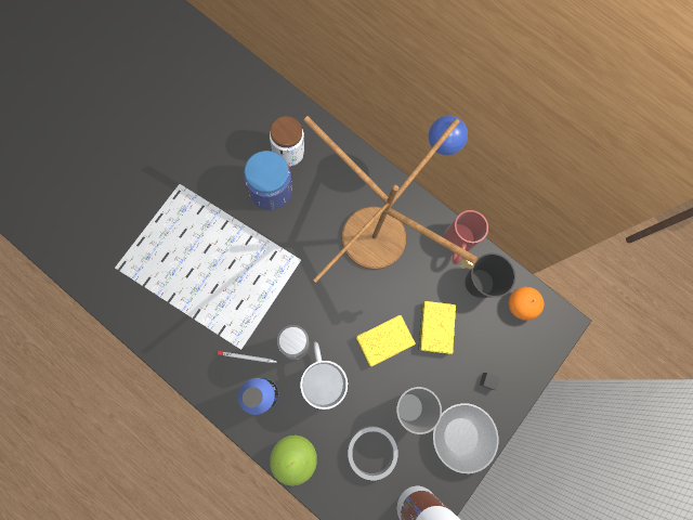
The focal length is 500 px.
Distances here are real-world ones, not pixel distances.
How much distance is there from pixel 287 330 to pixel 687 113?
2.675ft

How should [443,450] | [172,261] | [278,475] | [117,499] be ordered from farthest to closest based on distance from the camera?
1. [117,499]
2. [172,261]
3. [443,450]
4. [278,475]

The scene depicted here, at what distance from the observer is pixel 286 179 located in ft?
3.082

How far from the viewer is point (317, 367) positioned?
3.136 ft

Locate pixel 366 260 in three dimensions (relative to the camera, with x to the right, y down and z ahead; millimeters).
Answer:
(40, 1, 1001)

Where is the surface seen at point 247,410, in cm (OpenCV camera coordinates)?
(-15.9, 24.1, 80.3)

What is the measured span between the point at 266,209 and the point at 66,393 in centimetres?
126.5

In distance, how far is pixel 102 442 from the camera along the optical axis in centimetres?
175.2

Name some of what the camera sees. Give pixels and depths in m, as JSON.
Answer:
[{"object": "cup", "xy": [491, 276], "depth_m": 1.021}, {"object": "mug", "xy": [468, 230], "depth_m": 1.041}]

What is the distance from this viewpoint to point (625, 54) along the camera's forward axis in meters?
0.898

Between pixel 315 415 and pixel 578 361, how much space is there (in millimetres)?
1380

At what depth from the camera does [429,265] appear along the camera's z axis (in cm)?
102.2

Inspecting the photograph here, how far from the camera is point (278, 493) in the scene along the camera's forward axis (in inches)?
68.98

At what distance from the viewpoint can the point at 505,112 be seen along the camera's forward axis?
1232 mm

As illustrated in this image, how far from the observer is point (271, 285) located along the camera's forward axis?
3.250 ft

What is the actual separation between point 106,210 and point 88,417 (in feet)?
3.593

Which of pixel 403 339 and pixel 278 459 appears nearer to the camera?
pixel 278 459

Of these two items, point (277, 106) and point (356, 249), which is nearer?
point (356, 249)
